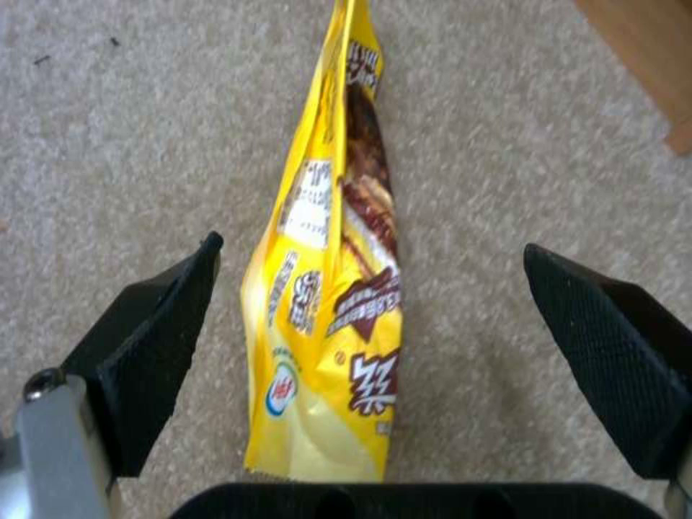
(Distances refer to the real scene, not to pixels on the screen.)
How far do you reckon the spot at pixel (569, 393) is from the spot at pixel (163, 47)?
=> 25.7 centimetres
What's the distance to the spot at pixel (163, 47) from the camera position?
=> 20.0 centimetres
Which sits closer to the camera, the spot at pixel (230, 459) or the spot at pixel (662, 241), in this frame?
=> The spot at pixel (230, 459)
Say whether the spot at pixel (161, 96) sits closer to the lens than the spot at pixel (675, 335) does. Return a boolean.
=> False
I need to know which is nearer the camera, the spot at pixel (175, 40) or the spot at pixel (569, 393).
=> The spot at pixel (569, 393)
